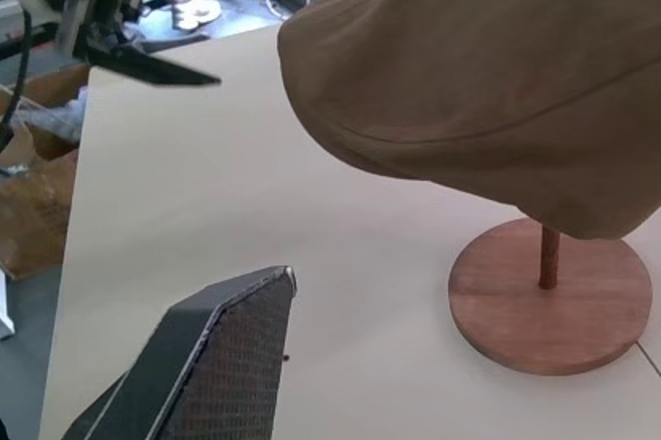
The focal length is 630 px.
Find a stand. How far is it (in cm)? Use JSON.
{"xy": [551, 296], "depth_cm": 44.9}
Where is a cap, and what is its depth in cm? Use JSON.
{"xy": [559, 60], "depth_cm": 25.6}
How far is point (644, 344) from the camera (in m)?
0.425
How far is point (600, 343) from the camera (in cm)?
41.8
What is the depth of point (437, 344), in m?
0.440
